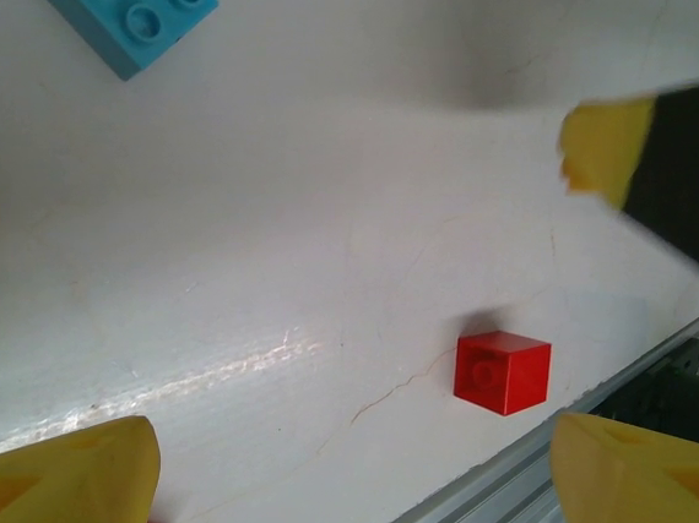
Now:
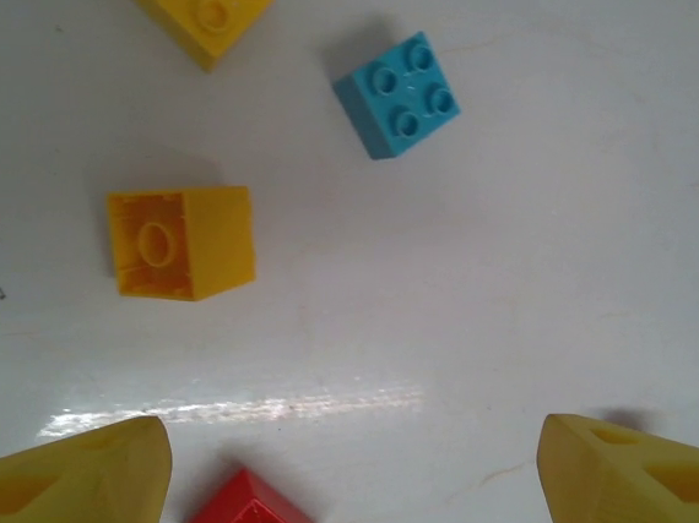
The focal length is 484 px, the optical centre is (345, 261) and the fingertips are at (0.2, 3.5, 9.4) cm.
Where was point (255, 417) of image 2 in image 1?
[44, 431]
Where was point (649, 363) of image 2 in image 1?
[495, 260]
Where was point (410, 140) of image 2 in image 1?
[155, 44]
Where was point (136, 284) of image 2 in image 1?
out of view
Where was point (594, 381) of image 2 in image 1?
[446, 291]
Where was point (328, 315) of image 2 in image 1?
[112, 285]
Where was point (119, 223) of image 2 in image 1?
out of view
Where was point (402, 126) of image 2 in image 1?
[139, 26]
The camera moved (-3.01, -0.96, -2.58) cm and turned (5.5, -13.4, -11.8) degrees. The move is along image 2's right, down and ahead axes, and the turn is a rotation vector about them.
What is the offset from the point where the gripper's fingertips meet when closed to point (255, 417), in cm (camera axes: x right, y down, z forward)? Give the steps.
In image 1: (44, 431)
Lens distortion: small
With the camera's turn undone = (44, 431) rotated by (-5.5, 13.4, 11.8) degrees = (147, 412)
Parallax in x = 147 − 255 = -108 px
Pixels from centre = 147 − 345 = -198 px
Depth = (focal length × move right − pixels from centre × move ahead) ÷ parallax = (484 × (-3.01) − (-198) × (-2.58)) ÷ (-108) = (-1456.84 − 510.84) ÷ (-108) = -1967.68 ÷ (-108) = 18.2 cm
Right of the camera = (x − centre x) × depth ÷ focal length = (255 − 345) × 18.2 ÷ 484 = -3.4 cm
Down from the camera = (y − centre y) × depth ÷ focal length = (417 − 261) × 18.2 ÷ 484 = 5.9 cm
Offset = (right, down, depth) − fingertips = (-3.4, 5.9, 18.2) − (0.2, 3.5, 9.4) = (-3.6, 2.4, 8.8) cm
Would the fingertips close on that exact spot? no
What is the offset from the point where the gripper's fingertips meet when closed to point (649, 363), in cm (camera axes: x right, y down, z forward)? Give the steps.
In image 1: (495, 260)
Lens distortion: small, but the shift is too small to rely on once the turn is undone
Estimated depth ≈ 26.2 cm
Right of the camera ≈ 16.7 cm
Down from the camera ≈ 5.6 cm
Offset = (right, down, depth) − fingertips = (16.7, 5.6, 26.2) − (0.2, 3.5, 9.4) = (16.5, 2.1, 16.8) cm
Would the fingertips close on that exact spot? no
